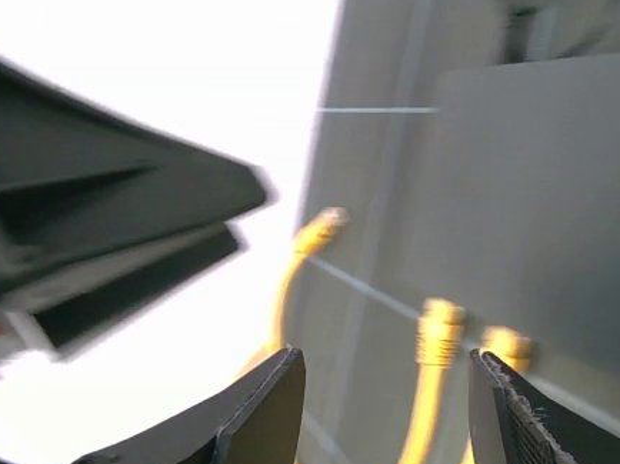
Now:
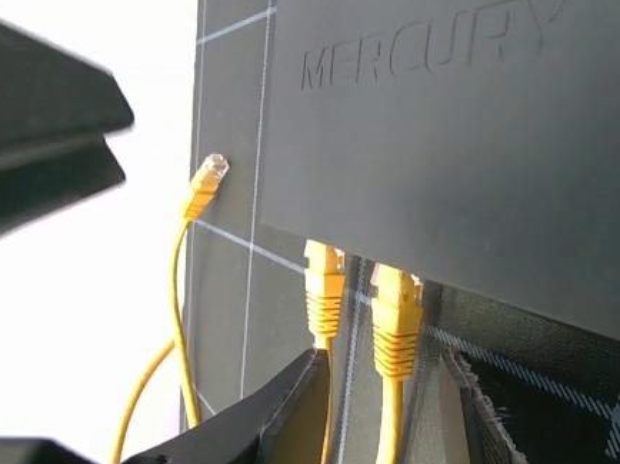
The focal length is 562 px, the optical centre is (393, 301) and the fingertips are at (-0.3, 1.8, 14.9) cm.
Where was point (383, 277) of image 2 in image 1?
[497, 331]
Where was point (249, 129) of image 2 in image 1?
[368, 195]
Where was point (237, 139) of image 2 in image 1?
[355, 197]
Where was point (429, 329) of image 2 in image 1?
[531, 375]
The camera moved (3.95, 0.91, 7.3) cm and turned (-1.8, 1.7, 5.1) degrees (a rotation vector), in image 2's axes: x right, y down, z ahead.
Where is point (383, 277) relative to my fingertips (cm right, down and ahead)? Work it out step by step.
Same point in image 1: (497, 331)
Lens distortion: small
Without the rotation = (497, 331) rotated by (1.8, -1.7, -5.1) degrees = (481, 305)
Parallax in x = 481 − 383 = 98 px
Pixels from centre = 481 − 393 = 88 px
Depth = (focal length × move right − pixels from centre × move ahead) / parallax = (562 × 3.95 − 88 × 7.3) / 98 = (2219.9 − 642.4) / 98 = 1577.5 / 98 = 16.1 cm
Right of the camera = (x − centre x) × depth / focal length = (383 − 393) × 16.1 / 562 = -0.3 cm
Down from the camera = (y − centre y) × depth / focal length = (277 − 301) × 16.1 / 562 = -0.7 cm
From the fingertips = (right, down, depth) − fingertips = (-0.3, -0.7, 16.1) − (-0.3, 1.8, 14.9) = (0.0, -2.5, 1.2) cm
Would the fingertips close on that exact spot? no
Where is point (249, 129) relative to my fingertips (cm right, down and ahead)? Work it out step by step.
Same point in image 1: (368, 195)
Lens distortion: small
Without the rotation = (368, 195) rotated by (1.8, -1.7, -5.1) degrees = (341, 180)
Parallax in x = 341 − 249 = 92 px
Pixels from centre = 341 − 393 = -52 px
Depth = (focal length × move right − pixels from centre × move ahead) / parallax = (562 × 3.95 − (-52) × 7.3) / 92 = (2219.9 − (-379.6)) / 92 = 2599.5 / 92 = 28.3 cm
Right of the camera = (x − centre x) × depth / focal length = (249 − 393) × 28.3 / 562 = -7.3 cm
Down from the camera = (y − centre y) × depth / focal length = (129 − 301) × 28.3 / 562 = -8.7 cm
From the fingertips = (right, down, depth) − fingertips = (-7.3, -8.7, 28.3) − (-0.3, 1.8, 14.9) = (-7.0, -10.5, 13.4) cm
Would the fingertips close on that exact spot? no
